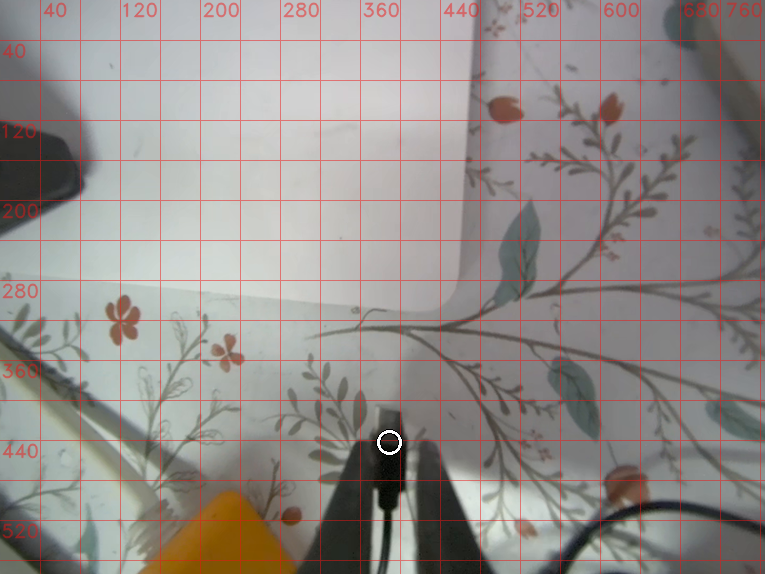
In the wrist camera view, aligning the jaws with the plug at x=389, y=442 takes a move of 0.2 cm to the left and 0.2 cm up.
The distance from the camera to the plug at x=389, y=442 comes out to 9.8 cm.
